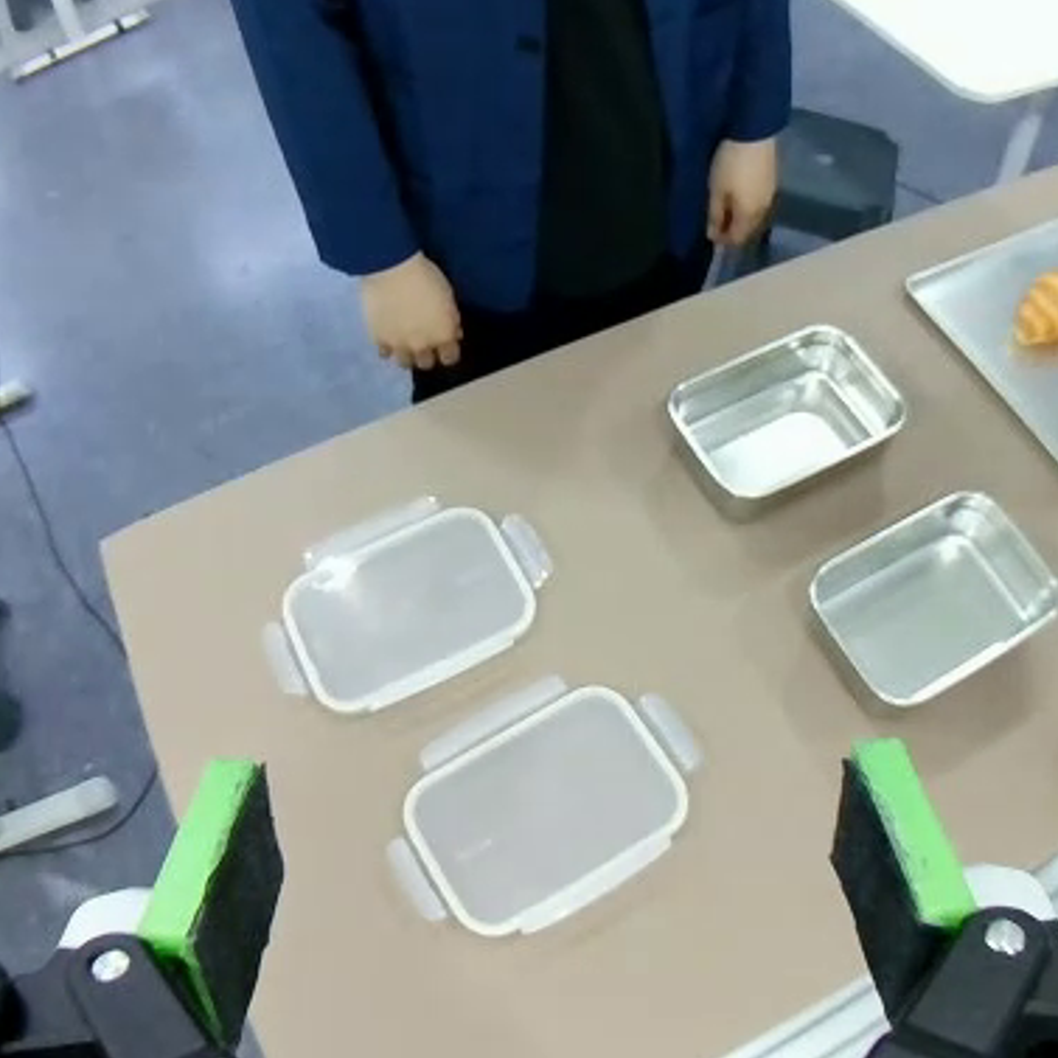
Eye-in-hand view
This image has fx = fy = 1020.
How wide does the lid at column 562, row 804 measure? Report lengths in cm. Reply in plain English.
Looks like 19.4 centimetres.
